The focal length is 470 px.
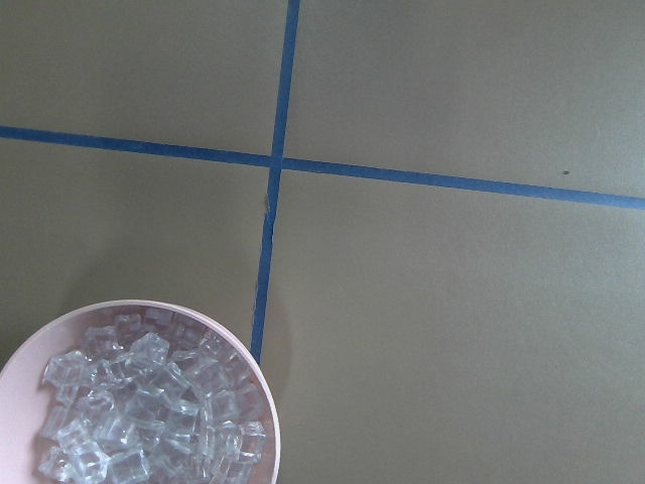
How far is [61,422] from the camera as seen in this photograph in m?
0.36

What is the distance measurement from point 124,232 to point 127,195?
0.108ft

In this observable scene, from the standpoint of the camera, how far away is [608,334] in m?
0.43

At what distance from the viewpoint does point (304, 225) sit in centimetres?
41.6

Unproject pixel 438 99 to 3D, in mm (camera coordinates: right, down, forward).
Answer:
(103, -126, 417)

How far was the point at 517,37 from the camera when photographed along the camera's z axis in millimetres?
419

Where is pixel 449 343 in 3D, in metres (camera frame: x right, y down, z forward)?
(0.115, 0.094, 0.424)

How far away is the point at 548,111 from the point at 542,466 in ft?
1.07

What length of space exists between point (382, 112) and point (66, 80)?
0.28 m

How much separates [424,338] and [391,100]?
216mm

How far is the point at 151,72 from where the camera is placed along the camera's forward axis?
0.41m

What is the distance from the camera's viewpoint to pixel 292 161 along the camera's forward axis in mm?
414

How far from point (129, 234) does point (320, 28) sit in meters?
0.25

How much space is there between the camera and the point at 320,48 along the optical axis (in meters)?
0.41

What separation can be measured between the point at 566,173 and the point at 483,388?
21.0 cm

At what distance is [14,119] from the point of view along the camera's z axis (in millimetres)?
403

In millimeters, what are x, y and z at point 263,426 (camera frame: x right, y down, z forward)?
(-47, 146, 367)

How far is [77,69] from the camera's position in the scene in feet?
1.33
